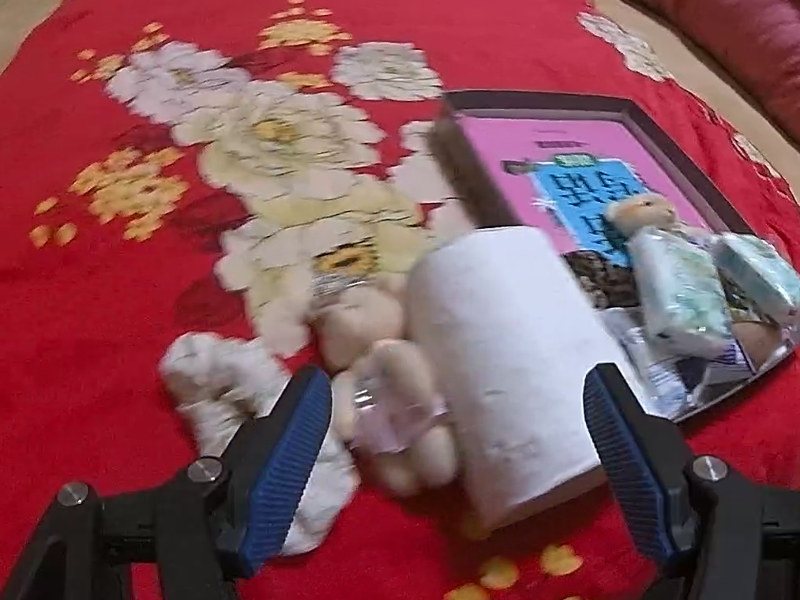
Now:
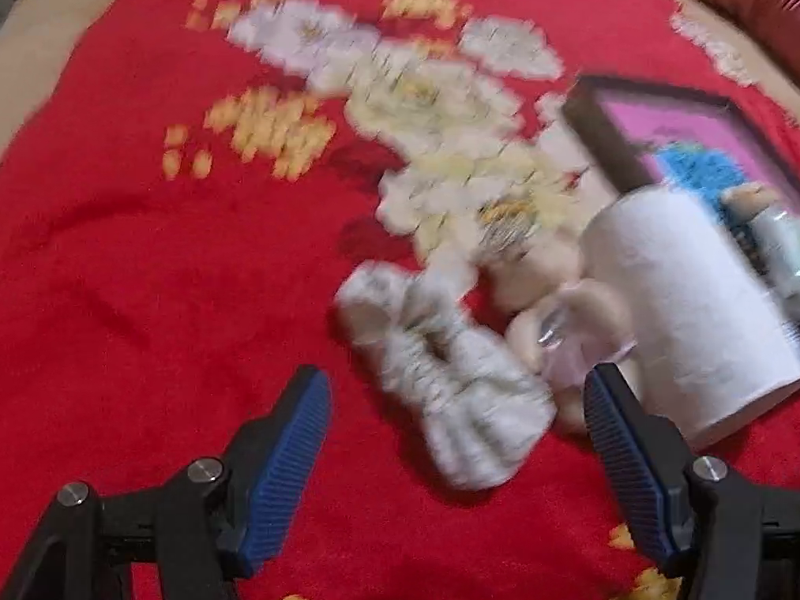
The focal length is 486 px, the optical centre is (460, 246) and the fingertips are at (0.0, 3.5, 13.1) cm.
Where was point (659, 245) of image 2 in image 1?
[475, 299]
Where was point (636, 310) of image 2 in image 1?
[444, 375]
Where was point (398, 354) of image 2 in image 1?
[209, 422]
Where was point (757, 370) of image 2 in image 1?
[575, 444]
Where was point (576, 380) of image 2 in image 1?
[385, 448]
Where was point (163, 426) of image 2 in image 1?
[27, 490]
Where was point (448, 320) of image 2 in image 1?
[254, 389]
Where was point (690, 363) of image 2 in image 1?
[498, 435]
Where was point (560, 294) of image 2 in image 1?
[372, 355]
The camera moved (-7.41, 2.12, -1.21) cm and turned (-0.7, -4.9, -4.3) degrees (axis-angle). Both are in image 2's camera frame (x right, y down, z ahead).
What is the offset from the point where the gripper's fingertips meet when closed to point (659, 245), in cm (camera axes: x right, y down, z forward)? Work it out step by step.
Match in image 1: (475, 299)
Lens distortion: too large to triangulate
Estimated depth ≈ 22.0 cm
Right of the camera ≈ 9.6 cm
Down from the camera ≈ 0.0 cm
From the fingertips = (right, down, depth) − fingertips = (9.6, 0.0, 22.0) − (0.0, 3.5, 13.1) = (9.6, -3.5, 8.9) cm
Between the fingers? no
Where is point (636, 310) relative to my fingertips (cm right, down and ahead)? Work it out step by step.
Match in image 1: (444, 375)
Lens distortion: small
Without the rotation = (444, 375) rotated by (0.7, 4.9, 4.3) degrees = (476, 369)
Parallax in x = 476 − 636 = -160 px
Pixels from centre = 476 − 460 = 16 px
Depth = (focal length × move right − pixels from centre × move ahead) / parallax = (486 × (-7.41) − 16 × (-1.21)) / (-160) = (-3601.26 − (-19.36)) / (-160) = -3581.9 / (-160) = 22.4 cm
Right of the camera ≈ 8.5 cm
Down from the camera ≈ 3.1 cm
From the fingertips = (right, down, depth) − fingertips = (8.5, 3.1, 22.4) − (0.0, 3.5, 13.1) = (8.5, -0.4, 9.3) cm
Between the fingers? no
